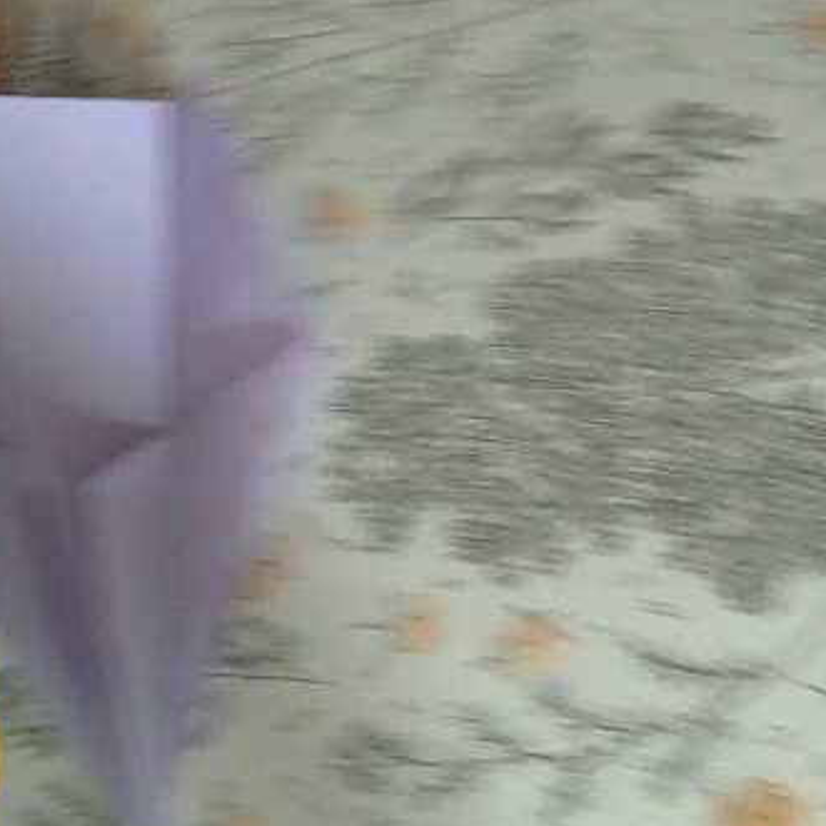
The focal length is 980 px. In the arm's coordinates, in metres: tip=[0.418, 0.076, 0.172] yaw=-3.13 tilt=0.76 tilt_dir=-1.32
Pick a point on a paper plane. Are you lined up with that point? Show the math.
Paper plane: pixel (103, 440)
Spot straight below the gripper: (599, 660)
Gap right in the image ~ -0.137 m
Gap up in the image ~ 0.061 m
Image right, in the arm's axes = (cos(yaw), sin(yaw)) = (cos(-3.13), sin(-3.13)) = (-1.000, -0.012)
Image up, in the arm's axes = (-sin(yaw), cos(yaw)) = (0.012, -1.000)
Move = gap right * image right + gap up * image up = -0.137 * (-1.000, -0.012) + 0.061 * (0.012, -1.000) = (0.138, -0.059) m
Target = tip + move = (0.418, 0.076) + (0.138, -0.059) = (0.556, 0.017) m
Distance to move = sqrt(0.138**2 + (-0.059)**2) = 0.150 m
Lined up (within 0.02 m)? 0.150 >= 0.02, so no
